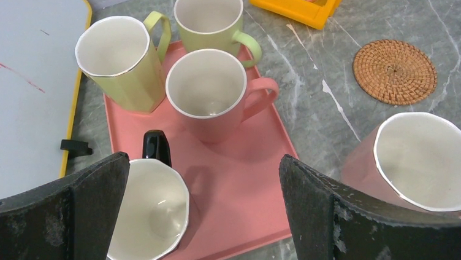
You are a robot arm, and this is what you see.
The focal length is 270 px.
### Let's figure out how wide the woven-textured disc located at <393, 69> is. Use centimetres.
Best guess: 10.8 cm.

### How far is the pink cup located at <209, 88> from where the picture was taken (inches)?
12.8 in.

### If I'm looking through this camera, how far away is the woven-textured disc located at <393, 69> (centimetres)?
36.6 cm from the camera.

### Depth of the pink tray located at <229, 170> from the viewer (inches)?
That's 13.1 in.

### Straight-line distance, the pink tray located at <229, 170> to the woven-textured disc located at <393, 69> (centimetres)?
It comes to 26.9 cm.

